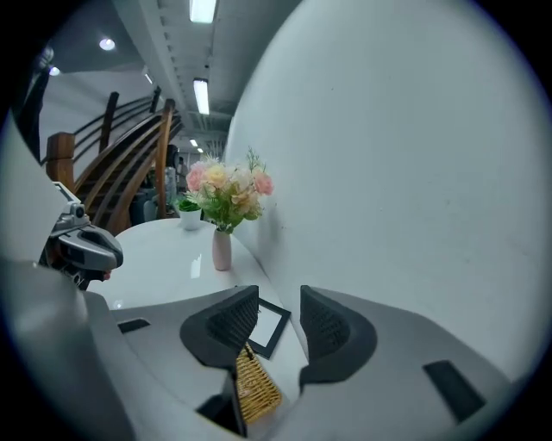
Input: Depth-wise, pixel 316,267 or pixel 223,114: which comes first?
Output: pixel 316,267
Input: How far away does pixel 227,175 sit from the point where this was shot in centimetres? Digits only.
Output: 22.1
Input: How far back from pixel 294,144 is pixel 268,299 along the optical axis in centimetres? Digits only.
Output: 4.9
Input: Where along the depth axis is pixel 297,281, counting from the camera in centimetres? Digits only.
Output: 25.4
